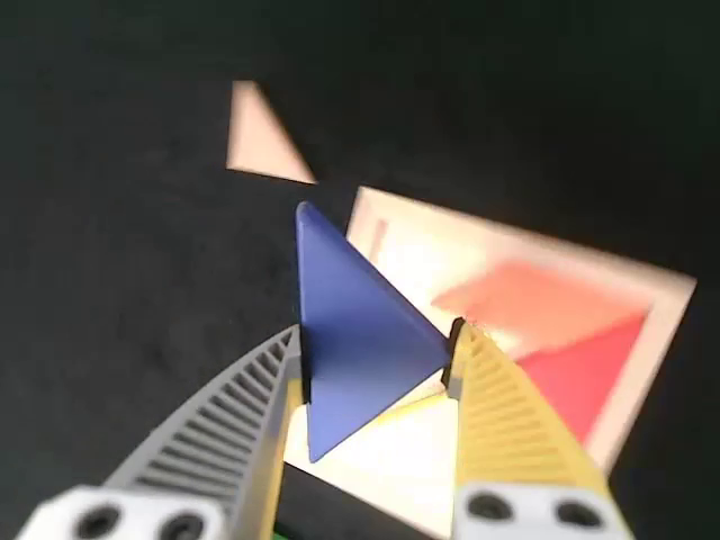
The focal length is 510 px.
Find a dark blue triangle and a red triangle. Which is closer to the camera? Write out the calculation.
Dark blue triangle: at (371, 348), depth ≈ 12.2 cm
Red triangle: at (576, 376), depth ≈ 18.2 cm
Comparison: 12.2 < 18.2
Closer to the camera: dark blue triangle
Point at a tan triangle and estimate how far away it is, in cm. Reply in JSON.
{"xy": [261, 149], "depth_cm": 20.2}
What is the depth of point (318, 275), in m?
0.12
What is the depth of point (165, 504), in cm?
7.2
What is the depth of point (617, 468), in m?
0.19
